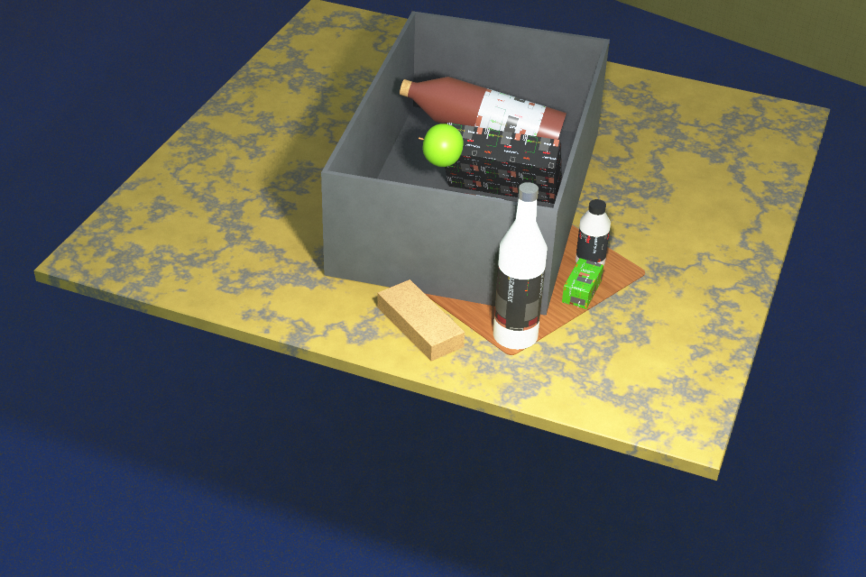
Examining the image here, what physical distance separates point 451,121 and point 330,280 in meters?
0.393

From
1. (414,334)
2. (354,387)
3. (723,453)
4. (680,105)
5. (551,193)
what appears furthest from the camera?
(354,387)

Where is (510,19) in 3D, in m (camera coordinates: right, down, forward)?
(0.284, -0.990, 4.901)

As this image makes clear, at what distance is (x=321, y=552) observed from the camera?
9.659 ft

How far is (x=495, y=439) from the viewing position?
322.9cm

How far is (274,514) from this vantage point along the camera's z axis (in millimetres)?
3025

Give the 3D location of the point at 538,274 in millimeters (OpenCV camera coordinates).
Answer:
(170, -22, 2138)

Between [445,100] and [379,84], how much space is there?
127mm

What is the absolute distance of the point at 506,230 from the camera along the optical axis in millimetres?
2205

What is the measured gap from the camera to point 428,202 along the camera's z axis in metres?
2.209

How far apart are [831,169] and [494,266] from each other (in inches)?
89.50

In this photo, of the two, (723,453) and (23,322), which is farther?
(23,322)

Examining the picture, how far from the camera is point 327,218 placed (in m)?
2.283

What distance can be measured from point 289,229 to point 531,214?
573 mm

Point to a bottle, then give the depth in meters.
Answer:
(594, 233), 2.348 meters

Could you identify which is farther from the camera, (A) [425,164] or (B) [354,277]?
(A) [425,164]

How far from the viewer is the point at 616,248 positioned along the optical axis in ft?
8.051

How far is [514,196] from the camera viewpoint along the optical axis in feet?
8.401
